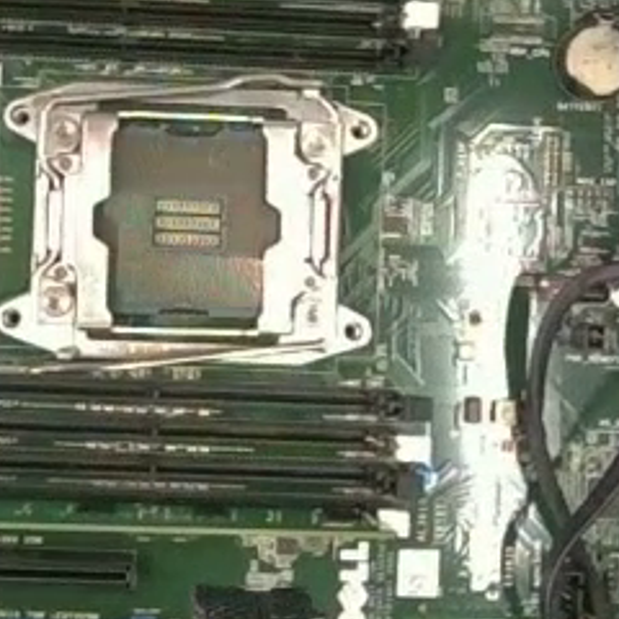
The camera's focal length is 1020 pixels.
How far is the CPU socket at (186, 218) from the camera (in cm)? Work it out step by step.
True size ≈ 8.4 cm
Endpoints: (34, 214), (338, 222)
Apparent size = √((338 - 34)² + (222 - 214)²) = 304 px
Distance = focal length · true size / apparent size = 1020 · 8.4 / 304 = 28.2 cm
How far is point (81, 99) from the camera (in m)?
0.28
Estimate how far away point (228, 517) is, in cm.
28.2
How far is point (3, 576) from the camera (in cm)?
27.6
